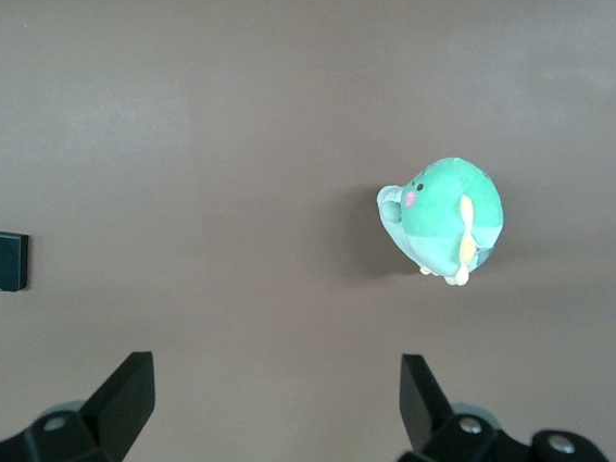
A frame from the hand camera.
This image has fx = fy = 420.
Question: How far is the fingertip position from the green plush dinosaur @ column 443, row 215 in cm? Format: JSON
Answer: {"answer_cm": 29.5}

